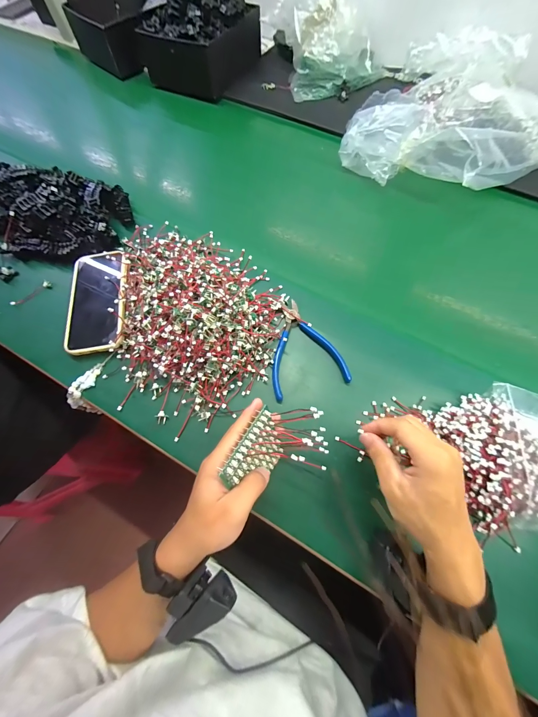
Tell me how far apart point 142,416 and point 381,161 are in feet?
1.978

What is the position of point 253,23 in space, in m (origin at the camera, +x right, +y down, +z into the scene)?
(-0.036, -0.789, 0.664)

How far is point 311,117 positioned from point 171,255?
58.9cm

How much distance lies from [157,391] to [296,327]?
214mm

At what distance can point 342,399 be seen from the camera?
1.230 ft

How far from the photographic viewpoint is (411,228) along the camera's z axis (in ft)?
2.745

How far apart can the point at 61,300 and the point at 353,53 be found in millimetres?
848

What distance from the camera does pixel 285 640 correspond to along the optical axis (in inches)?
14.69

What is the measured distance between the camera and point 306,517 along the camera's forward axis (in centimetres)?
32.8

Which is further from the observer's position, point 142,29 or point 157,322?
point 142,29

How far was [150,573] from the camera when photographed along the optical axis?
0.264 metres

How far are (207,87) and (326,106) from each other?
0.282 m

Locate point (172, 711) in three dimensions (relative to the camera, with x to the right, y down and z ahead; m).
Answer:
(-0.088, 0.323, 0.259)

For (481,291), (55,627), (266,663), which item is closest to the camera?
(55,627)

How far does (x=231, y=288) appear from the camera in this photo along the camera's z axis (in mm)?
399

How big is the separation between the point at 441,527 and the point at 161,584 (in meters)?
0.249

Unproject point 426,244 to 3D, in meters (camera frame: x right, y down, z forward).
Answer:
(0.473, -0.342, 0.849)

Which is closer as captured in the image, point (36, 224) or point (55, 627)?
point (55, 627)

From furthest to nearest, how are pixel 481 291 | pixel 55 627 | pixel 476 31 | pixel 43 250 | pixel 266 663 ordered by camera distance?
pixel 481 291 > pixel 476 31 > pixel 43 250 > pixel 266 663 > pixel 55 627

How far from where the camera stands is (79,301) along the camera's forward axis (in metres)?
0.427

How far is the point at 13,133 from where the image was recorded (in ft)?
2.517

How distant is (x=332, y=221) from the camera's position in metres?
0.931

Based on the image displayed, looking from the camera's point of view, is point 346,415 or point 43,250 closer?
point 346,415
